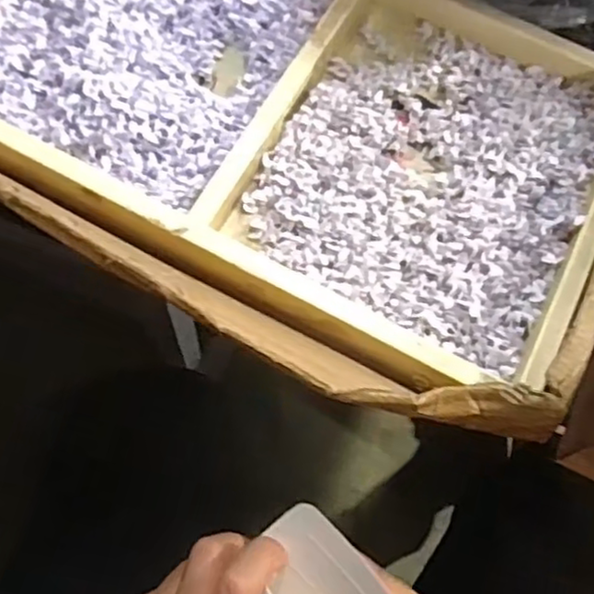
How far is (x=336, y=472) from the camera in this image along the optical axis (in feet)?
3.40

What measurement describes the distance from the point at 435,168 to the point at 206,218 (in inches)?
4.68

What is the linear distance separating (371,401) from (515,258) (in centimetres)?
10.2

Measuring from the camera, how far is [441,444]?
1033 mm

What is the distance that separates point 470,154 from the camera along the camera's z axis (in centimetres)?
33.6

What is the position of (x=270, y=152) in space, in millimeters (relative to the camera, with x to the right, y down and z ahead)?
(-12, -69, 328)

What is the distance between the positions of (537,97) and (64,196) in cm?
23.6

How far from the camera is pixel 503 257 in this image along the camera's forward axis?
311 millimetres

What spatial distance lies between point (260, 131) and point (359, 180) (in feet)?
0.17

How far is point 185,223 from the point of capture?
0.30 meters

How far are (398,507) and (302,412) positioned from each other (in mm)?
201

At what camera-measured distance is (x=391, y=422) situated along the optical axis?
3.448 feet

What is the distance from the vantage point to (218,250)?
295 mm

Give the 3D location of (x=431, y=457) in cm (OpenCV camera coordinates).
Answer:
(20.6, 24.4, 103.4)

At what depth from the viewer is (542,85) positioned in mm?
357

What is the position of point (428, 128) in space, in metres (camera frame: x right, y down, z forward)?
(0.066, -0.084, 0.344)

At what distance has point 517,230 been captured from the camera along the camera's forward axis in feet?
1.04
